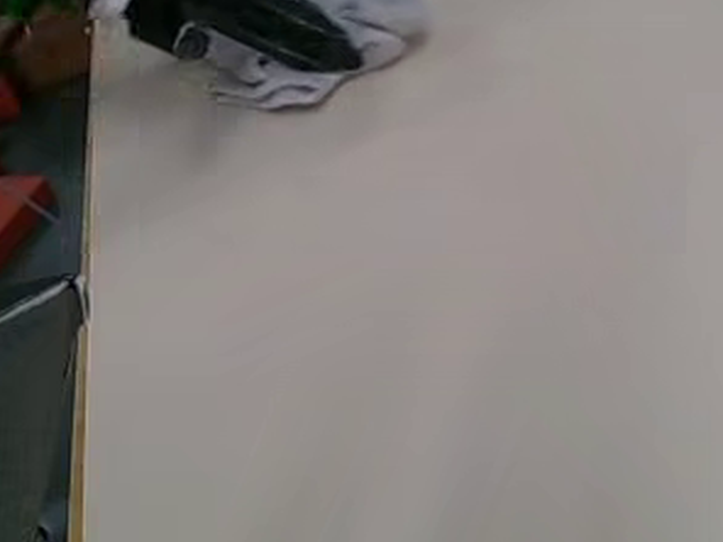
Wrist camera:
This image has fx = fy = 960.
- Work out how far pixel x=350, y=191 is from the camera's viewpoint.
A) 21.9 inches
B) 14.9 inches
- B
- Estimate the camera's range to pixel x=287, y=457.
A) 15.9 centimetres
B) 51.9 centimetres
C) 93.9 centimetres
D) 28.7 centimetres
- D
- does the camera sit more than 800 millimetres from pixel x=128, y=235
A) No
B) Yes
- A
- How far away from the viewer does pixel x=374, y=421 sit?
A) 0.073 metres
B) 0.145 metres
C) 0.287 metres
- C
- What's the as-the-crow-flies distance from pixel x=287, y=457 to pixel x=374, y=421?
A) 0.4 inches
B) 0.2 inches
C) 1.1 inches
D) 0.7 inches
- C
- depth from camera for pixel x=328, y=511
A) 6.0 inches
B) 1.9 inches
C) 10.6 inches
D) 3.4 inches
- C
